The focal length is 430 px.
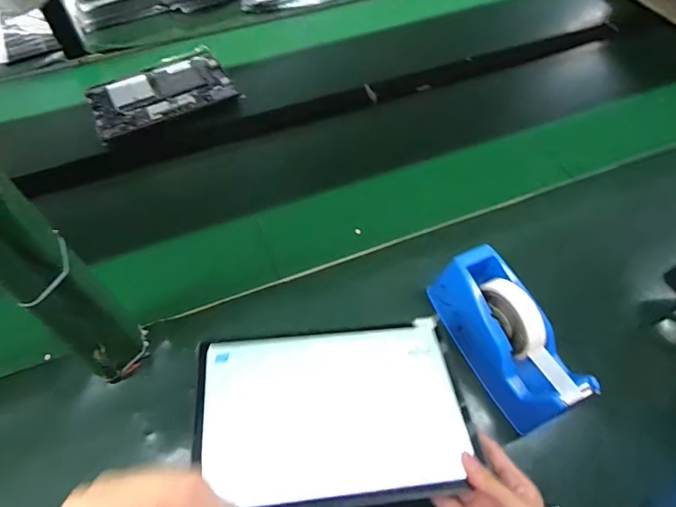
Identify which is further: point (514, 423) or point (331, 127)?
point (331, 127)

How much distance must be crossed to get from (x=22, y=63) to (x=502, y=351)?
1.054 meters

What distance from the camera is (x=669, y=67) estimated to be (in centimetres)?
93.2

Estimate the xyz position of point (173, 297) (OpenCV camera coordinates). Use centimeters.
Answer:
(-24.5, 6.6, 63.2)

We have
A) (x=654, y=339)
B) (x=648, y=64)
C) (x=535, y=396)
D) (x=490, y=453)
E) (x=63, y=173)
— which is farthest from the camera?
(x=648, y=64)

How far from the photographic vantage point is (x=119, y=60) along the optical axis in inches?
35.13

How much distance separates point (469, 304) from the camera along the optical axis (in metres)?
0.512

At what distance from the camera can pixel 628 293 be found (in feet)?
2.184

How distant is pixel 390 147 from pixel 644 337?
55.6cm

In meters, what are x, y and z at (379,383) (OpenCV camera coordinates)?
(0.042, 0.136, 0.450)

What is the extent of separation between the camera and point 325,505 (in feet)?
1.183

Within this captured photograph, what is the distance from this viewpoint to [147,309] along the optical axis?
612 millimetres

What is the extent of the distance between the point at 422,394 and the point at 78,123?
729 millimetres

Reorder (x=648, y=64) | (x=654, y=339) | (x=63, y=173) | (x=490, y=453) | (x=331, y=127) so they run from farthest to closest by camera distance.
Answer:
(x=648, y=64)
(x=331, y=127)
(x=63, y=173)
(x=654, y=339)
(x=490, y=453)

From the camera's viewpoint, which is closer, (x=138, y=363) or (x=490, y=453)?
(x=490, y=453)

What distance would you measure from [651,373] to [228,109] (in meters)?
0.813

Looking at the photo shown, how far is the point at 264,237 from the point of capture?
679mm

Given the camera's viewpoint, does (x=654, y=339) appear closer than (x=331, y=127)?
Yes

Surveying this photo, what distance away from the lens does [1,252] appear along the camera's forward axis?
0.299 m

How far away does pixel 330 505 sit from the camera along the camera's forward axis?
0.361m

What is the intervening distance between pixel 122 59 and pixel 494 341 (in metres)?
0.905

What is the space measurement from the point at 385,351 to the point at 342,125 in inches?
21.12

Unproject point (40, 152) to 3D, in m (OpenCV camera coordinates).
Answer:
(-0.503, -0.171, 0.707)
